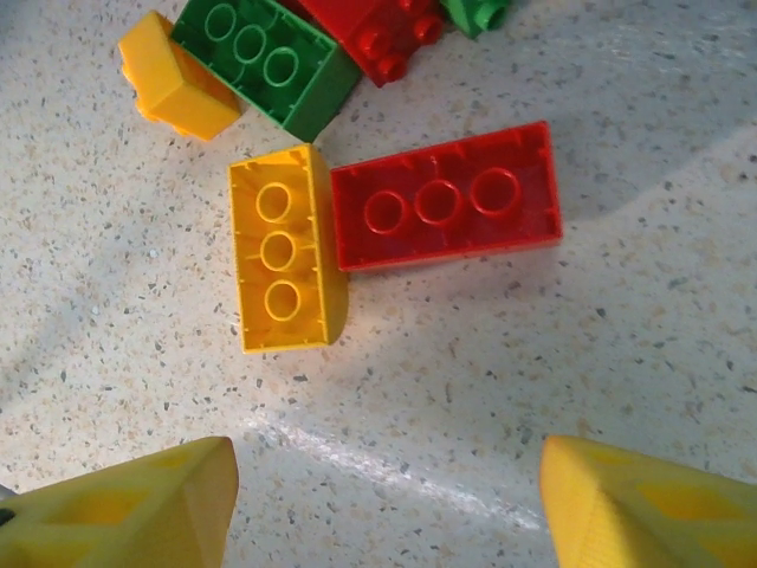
Operator: Would pushing the red lego at (x=445, y=201) toward the yellow lego at (x=284, y=250) send it rightward in this image?
Robot: no
Operator: If a reach ended at the red lego at (x=445, y=201) instead of the yellow lego at (x=284, y=250), which way must the arm go to fix it, right or left?
Robot: left
